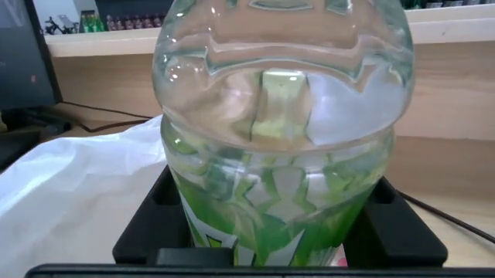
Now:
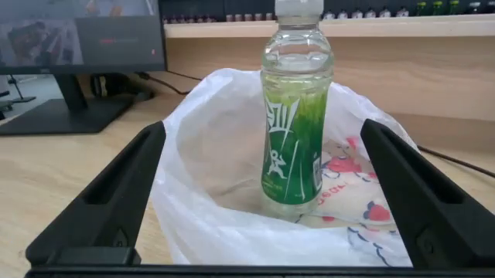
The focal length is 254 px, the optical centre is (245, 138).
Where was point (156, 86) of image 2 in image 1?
[74, 113]
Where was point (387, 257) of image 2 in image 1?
out of view
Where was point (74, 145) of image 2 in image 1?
out of view
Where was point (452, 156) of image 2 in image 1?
[458, 212]
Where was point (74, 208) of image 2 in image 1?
on the gripper
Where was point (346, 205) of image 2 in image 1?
out of view
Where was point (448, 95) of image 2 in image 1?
[438, 112]
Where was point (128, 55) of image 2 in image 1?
out of view
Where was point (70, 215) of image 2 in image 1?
on the gripper
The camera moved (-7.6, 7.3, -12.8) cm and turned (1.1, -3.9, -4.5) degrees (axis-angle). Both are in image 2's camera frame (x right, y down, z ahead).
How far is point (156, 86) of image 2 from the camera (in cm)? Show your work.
In image 1: (74, 113)
Lens distortion: small
With the camera's turn undone = (74, 113) rotated by (-1.1, 3.9, 4.5) degrees = (101, 107)
Disparity in x = 101 − 156 = -55 px
Pixels from centre = 101 − 245 = -144 px
Depth = (focal length × move right − pixels from centre × move ahead) / disparity = (254 × (-7.6) − (-144) × (-12.8)) / (-55) = (-1930.4 − 1843.2) / (-55) = -3773.6 / (-55) = 68.6 cm
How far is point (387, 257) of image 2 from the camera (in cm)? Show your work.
In image 1: out of view, so can't triangulate
Estimated depth ≈ 20.5 cm
